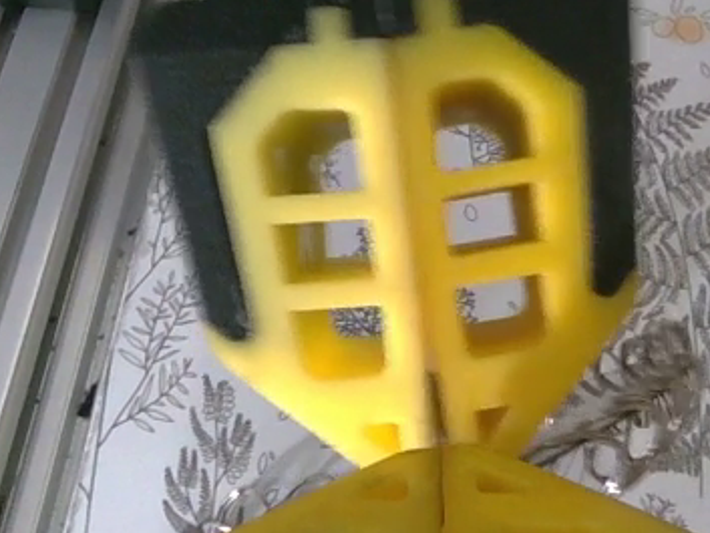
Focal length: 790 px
[INFO] proximity winner the spot at pixel (x=612, y=443) vs the spot at pixel (x=308, y=15): spot at pixel (x=308, y=15)
[INFO] proximity winner the spot at pixel (x=278, y=49) vs the spot at pixel (x=51, y=499): spot at pixel (x=278, y=49)
[INFO] proximity winner the spot at pixel (x=576, y=304) vs the spot at pixel (x=692, y=322): spot at pixel (x=576, y=304)
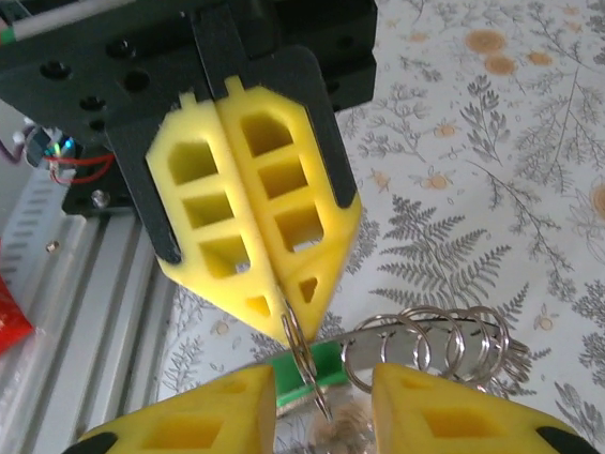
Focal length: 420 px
[INFO] proximity winner the spot at pixel (x=516, y=78) vs the spot at pixel (x=86, y=10): spot at pixel (x=86, y=10)
[INFO] proximity winner the spot at pixel (x=298, y=139) vs the spot at pixel (x=518, y=224): spot at pixel (x=298, y=139)
[INFO] proximity winner the spot at pixel (x=383, y=421) vs the spot at pixel (x=176, y=45): spot at pixel (x=383, y=421)
